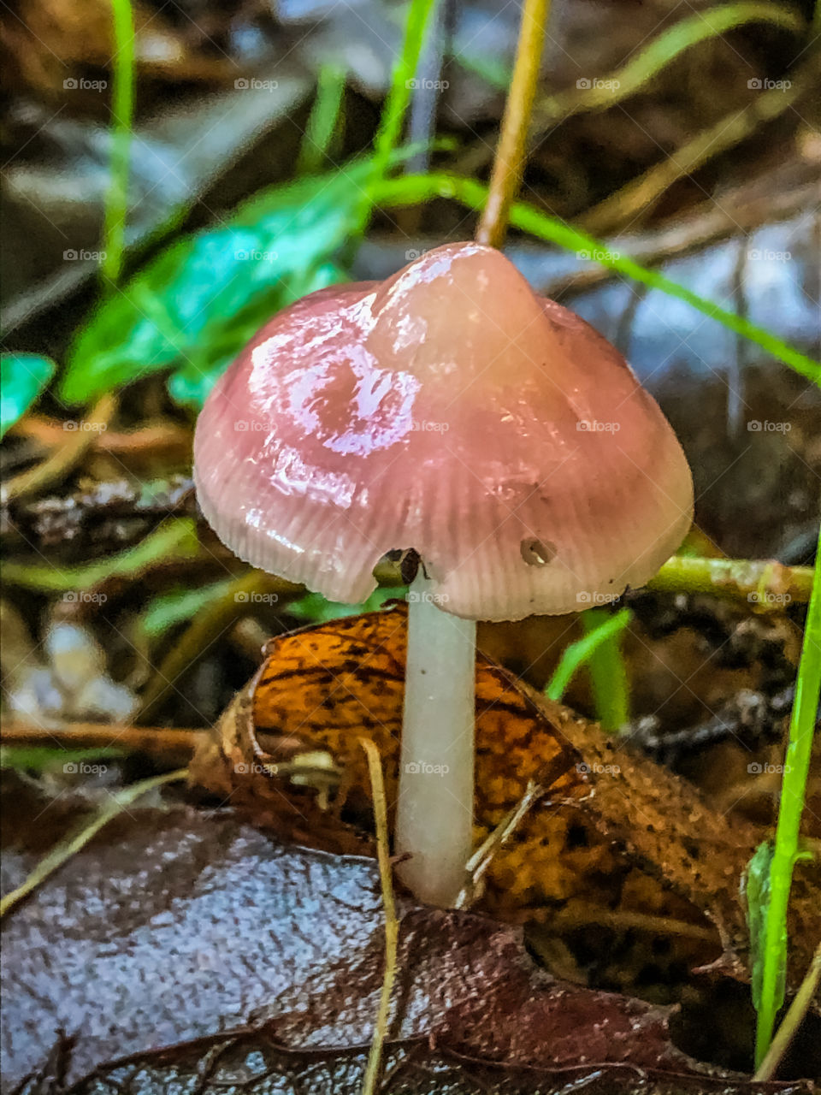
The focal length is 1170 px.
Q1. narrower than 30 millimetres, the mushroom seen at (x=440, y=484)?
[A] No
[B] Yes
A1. [A]

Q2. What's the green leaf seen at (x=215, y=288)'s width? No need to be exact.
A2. 12 millimetres

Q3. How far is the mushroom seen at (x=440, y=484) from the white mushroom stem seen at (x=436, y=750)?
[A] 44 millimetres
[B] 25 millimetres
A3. [B]

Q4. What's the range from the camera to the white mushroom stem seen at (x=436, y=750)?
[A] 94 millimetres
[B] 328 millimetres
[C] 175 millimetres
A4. [A]

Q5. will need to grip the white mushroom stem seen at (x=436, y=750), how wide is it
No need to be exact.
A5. 6 millimetres

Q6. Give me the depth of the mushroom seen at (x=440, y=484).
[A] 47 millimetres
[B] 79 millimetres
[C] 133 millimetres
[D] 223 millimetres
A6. [B]

